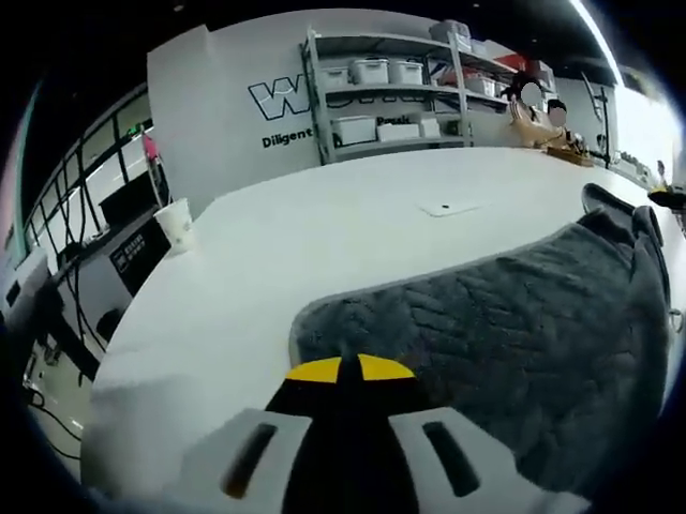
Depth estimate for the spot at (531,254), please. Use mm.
167 millimetres.
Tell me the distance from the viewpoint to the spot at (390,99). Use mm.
2154 millimetres.
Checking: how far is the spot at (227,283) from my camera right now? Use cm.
21.8 centimetres.
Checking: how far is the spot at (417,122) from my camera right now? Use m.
2.132 metres.
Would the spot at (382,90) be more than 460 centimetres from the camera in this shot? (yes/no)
No.
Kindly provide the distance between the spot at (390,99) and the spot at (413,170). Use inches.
92.5 inches.
